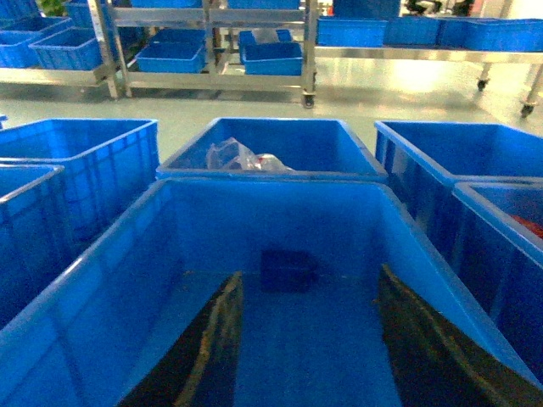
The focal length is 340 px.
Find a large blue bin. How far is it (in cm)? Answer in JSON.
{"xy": [323, 140], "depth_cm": 91.5}
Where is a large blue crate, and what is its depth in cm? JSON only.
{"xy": [108, 156], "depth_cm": 68.5}
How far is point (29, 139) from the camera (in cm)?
86.2
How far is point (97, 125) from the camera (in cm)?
93.0
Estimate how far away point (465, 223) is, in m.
0.45
